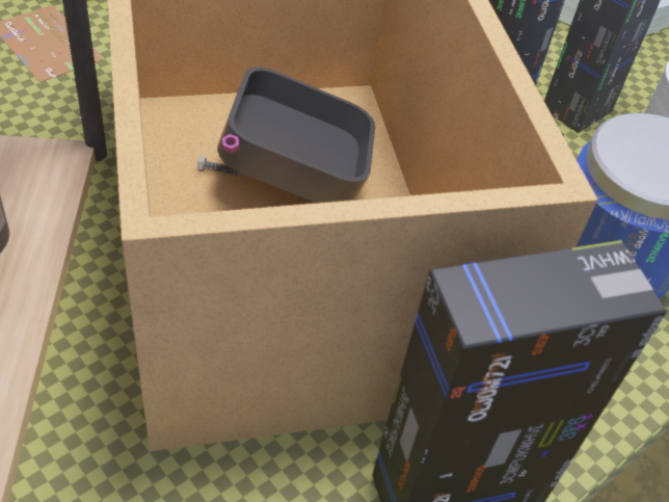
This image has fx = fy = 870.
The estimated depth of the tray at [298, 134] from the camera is 603 millimetres.
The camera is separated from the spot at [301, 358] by 421 millimetres.
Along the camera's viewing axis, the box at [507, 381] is 341 millimetres out.
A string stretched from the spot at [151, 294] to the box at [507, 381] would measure 150 millimetres.
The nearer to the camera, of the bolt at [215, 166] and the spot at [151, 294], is the spot at [151, 294].
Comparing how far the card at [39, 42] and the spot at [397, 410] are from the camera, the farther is the card at [39, 42].
